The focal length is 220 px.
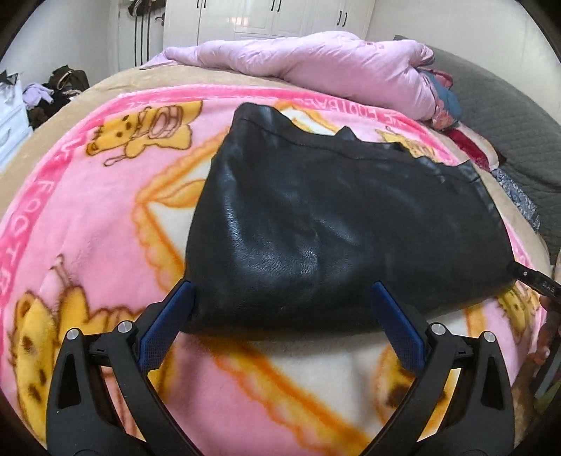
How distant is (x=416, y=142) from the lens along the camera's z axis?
1.557 feet

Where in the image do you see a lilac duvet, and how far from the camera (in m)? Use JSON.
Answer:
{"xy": [315, 66], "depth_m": 0.627}

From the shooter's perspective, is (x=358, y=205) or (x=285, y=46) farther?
(x=285, y=46)

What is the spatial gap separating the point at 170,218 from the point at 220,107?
278 mm

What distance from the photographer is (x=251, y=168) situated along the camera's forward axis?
16.6 cm

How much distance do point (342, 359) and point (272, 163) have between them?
0.165 m

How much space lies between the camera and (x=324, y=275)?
119mm

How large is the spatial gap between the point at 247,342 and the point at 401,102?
0.926m

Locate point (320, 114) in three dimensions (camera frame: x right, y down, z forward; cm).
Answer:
(9.2, -24.5, 43.7)

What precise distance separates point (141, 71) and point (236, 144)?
124.0 centimetres

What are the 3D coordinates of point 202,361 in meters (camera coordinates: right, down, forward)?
(-0.050, 0.089, 0.112)

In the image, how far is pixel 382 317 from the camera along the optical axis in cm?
9.3

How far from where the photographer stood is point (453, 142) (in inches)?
30.36

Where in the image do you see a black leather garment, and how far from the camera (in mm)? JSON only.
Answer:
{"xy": [315, 223], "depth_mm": 143}

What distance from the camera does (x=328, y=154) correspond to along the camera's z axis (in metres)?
0.222

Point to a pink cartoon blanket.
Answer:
(88,218)

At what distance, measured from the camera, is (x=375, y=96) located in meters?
0.649

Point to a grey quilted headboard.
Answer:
(508, 116)

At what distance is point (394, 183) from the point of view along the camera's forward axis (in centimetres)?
20.7

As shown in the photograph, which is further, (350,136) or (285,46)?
(285,46)

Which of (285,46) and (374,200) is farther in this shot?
(285,46)
